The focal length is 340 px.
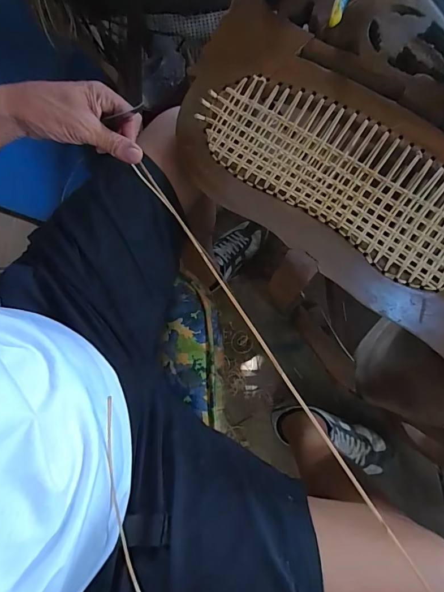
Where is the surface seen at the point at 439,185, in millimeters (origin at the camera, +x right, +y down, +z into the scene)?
(242, -124, 340)

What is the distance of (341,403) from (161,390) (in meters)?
0.514

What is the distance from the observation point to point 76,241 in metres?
0.455

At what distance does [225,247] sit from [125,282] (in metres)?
0.446

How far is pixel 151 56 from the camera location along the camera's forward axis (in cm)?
90.3

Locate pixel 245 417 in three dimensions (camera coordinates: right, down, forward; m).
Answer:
(0.060, 0.269, 0.853)

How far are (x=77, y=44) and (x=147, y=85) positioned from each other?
0.641 feet

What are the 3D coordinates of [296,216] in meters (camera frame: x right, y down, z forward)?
(0.091, -0.099, 0.399)

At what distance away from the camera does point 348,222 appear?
37.4 cm

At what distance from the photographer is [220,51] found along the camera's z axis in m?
0.394

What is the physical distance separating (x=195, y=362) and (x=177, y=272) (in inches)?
5.43

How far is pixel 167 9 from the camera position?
100.0 centimetres

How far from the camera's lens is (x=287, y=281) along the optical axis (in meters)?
0.453

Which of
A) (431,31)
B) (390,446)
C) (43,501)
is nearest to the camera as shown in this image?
(43,501)

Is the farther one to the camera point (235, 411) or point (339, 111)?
point (235, 411)

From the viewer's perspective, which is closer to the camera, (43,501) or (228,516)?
(43,501)

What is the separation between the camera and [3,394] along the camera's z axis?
0.876 feet

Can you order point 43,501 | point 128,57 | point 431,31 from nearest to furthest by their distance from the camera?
1. point 43,501
2. point 431,31
3. point 128,57

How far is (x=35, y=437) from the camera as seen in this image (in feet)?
0.914

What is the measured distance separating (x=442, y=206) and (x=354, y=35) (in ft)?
0.742

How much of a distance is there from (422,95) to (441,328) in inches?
10.46

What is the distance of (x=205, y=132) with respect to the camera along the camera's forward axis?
0.421 metres

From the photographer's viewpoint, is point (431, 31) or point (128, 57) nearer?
point (431, 31)
